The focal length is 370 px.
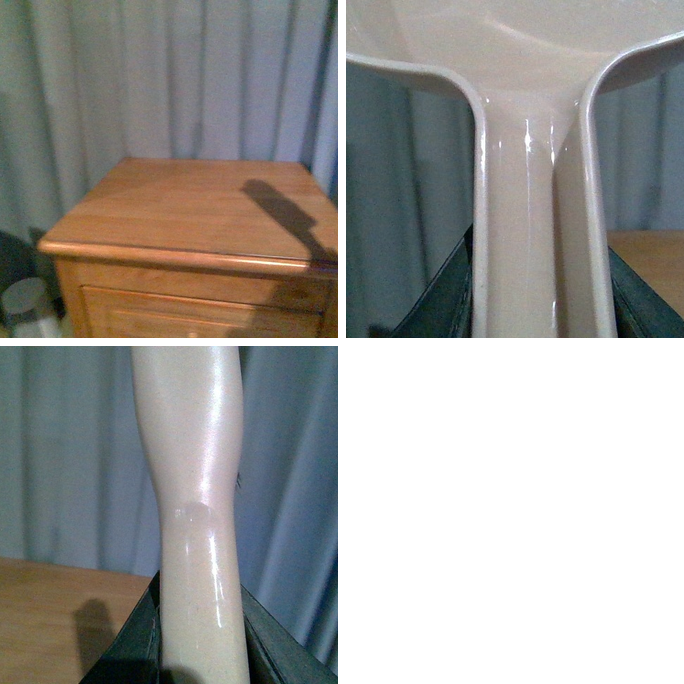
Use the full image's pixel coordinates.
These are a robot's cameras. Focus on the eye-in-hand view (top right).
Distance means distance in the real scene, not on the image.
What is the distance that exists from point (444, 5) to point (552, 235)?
0.140 m

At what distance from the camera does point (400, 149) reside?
66.9 centimetres

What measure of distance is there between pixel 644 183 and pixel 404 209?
474 millimetres

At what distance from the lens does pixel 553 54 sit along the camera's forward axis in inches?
6.61

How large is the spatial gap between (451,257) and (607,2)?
0.142m

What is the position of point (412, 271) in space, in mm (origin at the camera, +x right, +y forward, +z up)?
(-207, 731, -206)

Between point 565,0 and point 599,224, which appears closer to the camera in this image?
point 599,224

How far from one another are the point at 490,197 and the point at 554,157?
23mm

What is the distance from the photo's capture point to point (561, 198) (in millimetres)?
93

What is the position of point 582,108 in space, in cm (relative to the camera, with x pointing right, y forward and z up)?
(1.6, 8.7, 1.4)

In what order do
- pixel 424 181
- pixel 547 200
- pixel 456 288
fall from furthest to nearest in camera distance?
1. pixel 424 181
2. pixel 547 200
3. pixel 456 288

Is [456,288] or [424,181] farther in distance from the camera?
[424,181]

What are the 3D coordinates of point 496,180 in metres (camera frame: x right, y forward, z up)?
(-0.005, 0.093, -0.003)

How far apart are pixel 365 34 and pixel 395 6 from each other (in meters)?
0.022

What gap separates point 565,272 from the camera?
0.286 ft

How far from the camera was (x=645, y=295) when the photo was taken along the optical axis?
0.262ft

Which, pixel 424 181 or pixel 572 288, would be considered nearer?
pixel 572 288

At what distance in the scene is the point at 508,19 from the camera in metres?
0.175

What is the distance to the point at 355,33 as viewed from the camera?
17.1 cm

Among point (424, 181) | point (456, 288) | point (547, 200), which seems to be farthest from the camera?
point (424, 181)

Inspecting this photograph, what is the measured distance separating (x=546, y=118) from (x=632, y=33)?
0.088m

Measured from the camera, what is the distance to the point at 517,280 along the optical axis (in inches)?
3.41

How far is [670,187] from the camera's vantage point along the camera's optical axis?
0.738 metres
